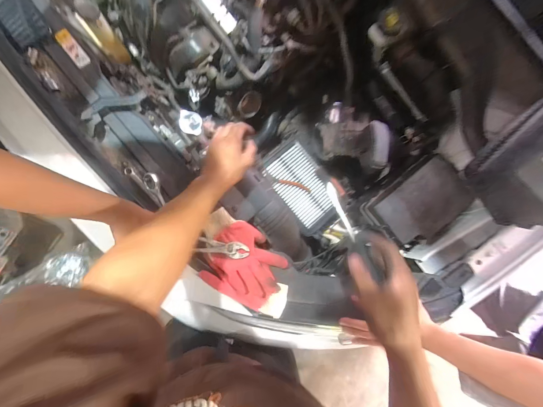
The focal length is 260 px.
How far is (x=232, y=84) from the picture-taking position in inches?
24.70

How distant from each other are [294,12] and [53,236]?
1.351 m

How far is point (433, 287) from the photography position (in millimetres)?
562

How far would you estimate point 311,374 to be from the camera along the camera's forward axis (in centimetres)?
144.8

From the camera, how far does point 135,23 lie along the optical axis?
2.131 feet

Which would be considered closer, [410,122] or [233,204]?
[233,204]

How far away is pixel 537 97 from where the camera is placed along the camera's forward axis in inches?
21.17

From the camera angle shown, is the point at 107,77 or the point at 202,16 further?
the point at 202,16

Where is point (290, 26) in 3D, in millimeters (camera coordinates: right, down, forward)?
(45, -416, 608)

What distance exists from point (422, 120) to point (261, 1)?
0.474 m

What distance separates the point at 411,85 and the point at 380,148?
18.3 cm

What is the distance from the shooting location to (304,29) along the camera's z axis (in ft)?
2.067

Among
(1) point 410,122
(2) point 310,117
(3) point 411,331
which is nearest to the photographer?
(3) point 411,331

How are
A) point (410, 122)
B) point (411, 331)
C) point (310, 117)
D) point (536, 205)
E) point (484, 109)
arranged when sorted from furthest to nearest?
point (310, 117), point (410, 122), point (484, 109), point (536, 205), point (411, 331)

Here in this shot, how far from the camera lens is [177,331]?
1.851 feet

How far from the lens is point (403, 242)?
62.4 centimetres

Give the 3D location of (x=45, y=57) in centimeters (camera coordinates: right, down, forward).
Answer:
(-44.3, -28.8, 50.8)

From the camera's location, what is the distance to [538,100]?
0.538 metres

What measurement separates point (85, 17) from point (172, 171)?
38.1 centimetres

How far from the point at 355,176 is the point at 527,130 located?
40.7cm

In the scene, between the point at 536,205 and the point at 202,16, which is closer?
the point at 536,205

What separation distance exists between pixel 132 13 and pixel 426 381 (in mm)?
912

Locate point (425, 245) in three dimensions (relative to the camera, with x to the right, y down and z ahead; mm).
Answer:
(385, 104, 645)
